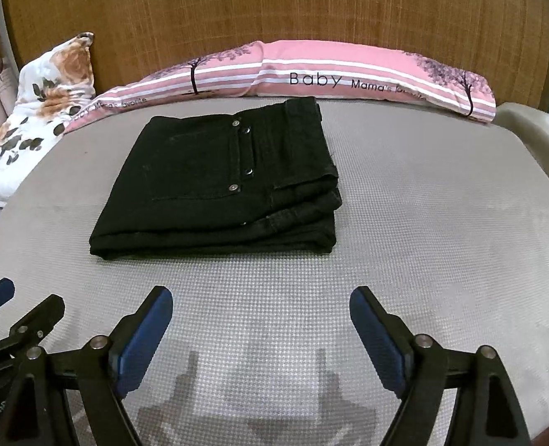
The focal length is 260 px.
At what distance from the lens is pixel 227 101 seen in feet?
1.50

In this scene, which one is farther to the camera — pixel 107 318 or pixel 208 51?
pixel 208 51

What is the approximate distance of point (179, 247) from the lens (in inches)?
9.04

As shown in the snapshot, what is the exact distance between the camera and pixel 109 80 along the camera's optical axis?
0.60 meters

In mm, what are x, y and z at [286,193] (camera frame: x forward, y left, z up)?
(222, -11, 26)

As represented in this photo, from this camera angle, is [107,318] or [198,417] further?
[107,318]

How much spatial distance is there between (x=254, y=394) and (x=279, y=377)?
0.02 metres

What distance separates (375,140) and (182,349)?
368 mm

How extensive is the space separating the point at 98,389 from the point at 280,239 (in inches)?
7.57

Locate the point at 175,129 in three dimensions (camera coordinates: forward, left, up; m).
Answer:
(0.316, 0.136, 0.129)

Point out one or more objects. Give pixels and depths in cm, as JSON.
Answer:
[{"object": "pants", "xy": [221, 183], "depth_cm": 25.8}]

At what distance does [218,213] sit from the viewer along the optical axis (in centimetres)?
23.2

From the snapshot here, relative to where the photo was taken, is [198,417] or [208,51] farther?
[208,51]

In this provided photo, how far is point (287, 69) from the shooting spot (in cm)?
40.9

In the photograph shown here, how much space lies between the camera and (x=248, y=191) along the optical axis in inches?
9.58

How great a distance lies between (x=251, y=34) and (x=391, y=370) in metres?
0.70

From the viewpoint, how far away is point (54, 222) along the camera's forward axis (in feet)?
0.92

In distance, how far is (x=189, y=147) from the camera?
0.30 m
